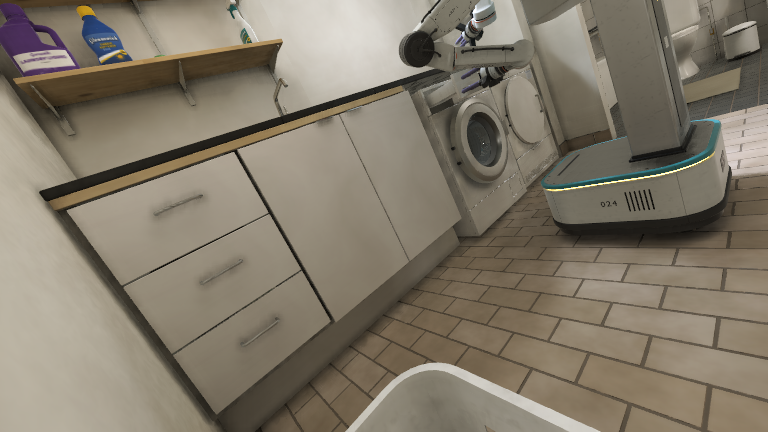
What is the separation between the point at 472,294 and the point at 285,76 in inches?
62.43

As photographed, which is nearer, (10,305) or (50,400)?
(50,400)

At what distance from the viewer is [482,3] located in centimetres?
119.4

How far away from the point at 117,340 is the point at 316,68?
5.646ft

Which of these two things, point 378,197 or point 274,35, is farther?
point 274,35

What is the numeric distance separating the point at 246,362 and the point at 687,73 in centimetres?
446.1

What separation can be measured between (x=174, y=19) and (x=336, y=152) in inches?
44.93

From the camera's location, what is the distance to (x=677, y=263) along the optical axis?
84.3 cm

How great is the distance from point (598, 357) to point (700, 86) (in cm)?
304.1

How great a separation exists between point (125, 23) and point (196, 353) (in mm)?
1503

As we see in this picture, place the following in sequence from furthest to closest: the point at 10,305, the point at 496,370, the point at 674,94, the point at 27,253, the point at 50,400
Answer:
1. the point at 674,94
2. the point at 496,370
3. the point at 27,253
4. the point at 10,305
5. the point at 50,400

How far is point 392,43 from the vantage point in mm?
2204

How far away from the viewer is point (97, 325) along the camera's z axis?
55.7 cm

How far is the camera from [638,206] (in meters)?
0.940

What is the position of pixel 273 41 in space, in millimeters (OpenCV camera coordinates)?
(-564, -891, 1461)

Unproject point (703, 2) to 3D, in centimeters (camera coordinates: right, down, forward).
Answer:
(326.2, -218.0, 292.3)

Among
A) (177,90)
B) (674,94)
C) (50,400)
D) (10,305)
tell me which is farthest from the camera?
(177,90)

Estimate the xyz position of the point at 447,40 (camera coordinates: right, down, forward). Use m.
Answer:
(0.559, -1.544, 2.518)

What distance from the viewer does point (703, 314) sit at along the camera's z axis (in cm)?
67.6

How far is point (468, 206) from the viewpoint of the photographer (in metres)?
1.560

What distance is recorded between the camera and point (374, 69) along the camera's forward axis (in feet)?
6.843

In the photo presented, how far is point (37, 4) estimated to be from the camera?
114.0 centimetres
